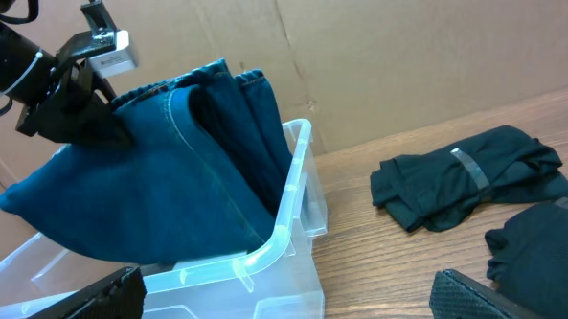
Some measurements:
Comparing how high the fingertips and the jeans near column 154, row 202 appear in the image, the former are lower.
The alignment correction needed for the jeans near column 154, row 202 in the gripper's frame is 14.3 cm left and 9.7 cm down.
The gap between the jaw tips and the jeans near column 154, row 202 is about 27.5 cm.
